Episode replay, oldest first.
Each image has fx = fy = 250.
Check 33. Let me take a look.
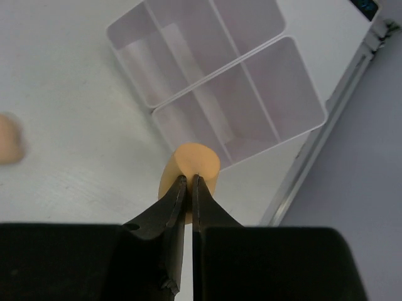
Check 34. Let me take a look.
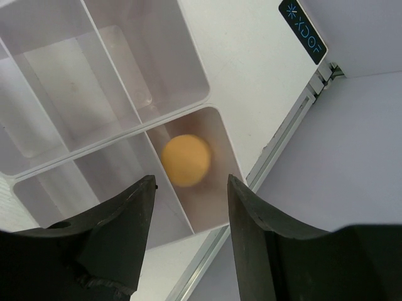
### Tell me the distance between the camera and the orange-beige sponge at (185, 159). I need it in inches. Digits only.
7.7

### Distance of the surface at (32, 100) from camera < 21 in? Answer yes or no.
yes

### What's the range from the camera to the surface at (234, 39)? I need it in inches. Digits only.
12.3

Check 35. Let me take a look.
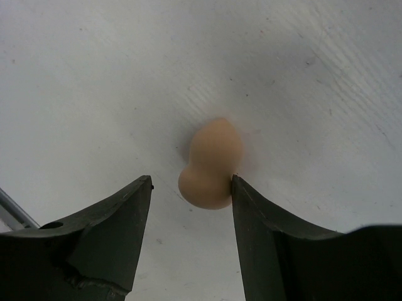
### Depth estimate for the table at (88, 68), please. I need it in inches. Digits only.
7.0

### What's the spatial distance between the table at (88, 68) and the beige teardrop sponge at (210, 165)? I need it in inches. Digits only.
4.5

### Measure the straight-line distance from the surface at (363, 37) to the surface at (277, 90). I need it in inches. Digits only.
2.0

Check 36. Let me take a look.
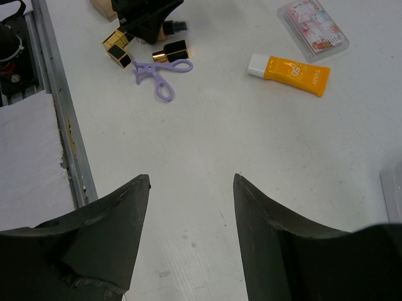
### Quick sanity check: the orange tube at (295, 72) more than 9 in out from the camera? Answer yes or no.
yes

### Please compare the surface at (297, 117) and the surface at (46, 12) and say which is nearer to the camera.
surface at (297, 117)

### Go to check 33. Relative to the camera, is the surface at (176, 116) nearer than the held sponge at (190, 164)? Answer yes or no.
no

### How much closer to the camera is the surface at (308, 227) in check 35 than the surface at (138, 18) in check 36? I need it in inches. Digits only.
10.9

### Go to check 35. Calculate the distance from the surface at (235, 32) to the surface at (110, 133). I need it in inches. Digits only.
4.6

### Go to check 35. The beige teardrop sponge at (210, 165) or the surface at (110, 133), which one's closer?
beige teardrop sponge at (210, 165)

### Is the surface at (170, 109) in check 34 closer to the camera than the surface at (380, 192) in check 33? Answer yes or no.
yes

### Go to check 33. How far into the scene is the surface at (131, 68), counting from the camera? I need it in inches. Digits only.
12.5

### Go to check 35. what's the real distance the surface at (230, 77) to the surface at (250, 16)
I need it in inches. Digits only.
1.4

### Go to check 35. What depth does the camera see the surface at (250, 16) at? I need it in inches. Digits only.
5.4

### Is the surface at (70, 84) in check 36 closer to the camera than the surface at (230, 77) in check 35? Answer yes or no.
no

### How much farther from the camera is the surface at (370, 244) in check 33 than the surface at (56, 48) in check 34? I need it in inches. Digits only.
2.8

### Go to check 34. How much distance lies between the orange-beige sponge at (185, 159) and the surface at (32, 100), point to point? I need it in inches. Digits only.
6.2

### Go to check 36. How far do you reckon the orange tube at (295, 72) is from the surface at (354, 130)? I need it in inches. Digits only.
4.5

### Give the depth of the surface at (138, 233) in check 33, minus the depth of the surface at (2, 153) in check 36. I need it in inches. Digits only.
-14.0

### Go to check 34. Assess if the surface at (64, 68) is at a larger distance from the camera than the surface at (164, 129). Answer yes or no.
no

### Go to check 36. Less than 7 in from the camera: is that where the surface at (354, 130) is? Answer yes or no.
no

